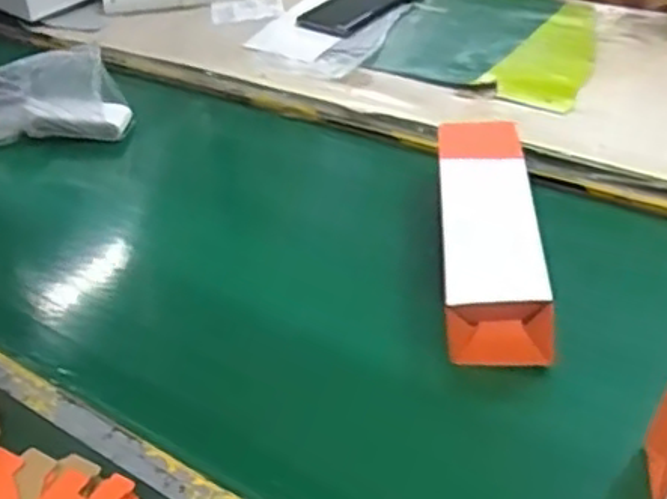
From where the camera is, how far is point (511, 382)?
0.606 meters

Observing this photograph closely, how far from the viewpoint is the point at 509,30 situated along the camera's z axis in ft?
3.192

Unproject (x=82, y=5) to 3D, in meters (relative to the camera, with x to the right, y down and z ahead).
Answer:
(-0.334, -0.323, 1.073)

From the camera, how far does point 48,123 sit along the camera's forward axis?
84.4 centimetres

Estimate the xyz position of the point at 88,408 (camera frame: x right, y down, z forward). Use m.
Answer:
(-0.176, 0.113, 0.573)

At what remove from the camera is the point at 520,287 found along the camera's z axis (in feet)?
1.887

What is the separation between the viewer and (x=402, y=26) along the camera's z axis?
986mm

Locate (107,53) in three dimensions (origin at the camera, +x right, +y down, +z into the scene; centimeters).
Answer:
(-25.7, -22.1, 92.0)

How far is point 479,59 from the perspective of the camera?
91.8 centimetres

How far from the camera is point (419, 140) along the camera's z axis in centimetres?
80.2

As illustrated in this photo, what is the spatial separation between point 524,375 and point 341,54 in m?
0.457

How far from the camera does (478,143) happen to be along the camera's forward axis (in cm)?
72.4

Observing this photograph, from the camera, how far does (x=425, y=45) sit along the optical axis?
37.04 inches
